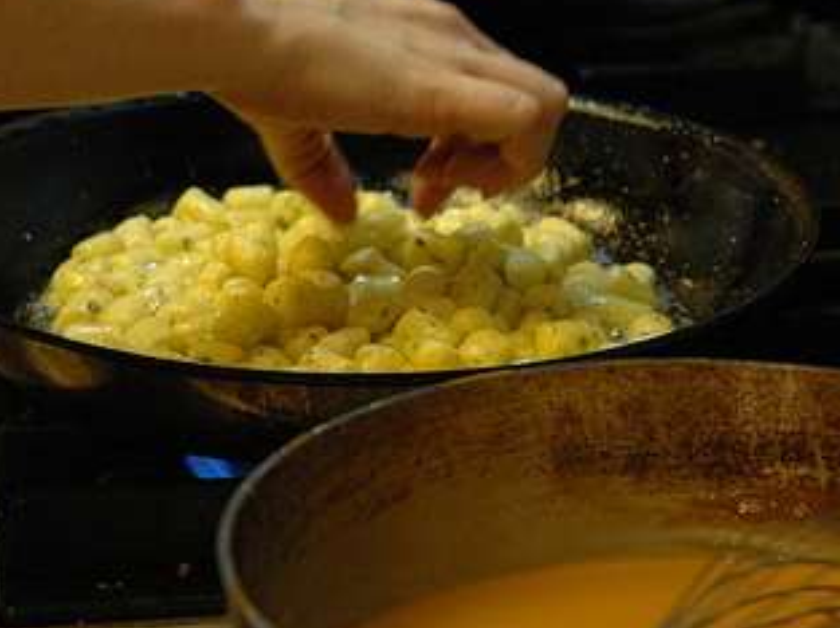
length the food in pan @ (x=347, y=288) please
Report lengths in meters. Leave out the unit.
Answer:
0.21
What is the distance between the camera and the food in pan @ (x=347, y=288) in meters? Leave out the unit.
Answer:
1.20
